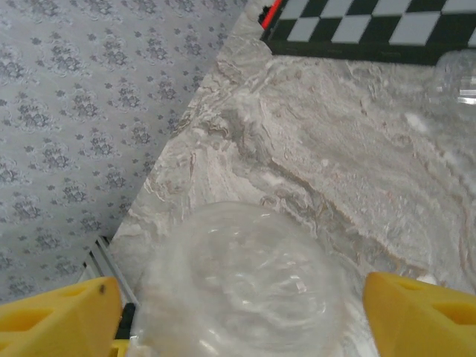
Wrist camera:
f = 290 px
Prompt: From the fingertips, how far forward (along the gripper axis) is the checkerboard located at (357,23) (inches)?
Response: About 14.3 inches

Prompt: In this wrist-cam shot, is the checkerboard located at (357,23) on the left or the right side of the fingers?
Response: Right

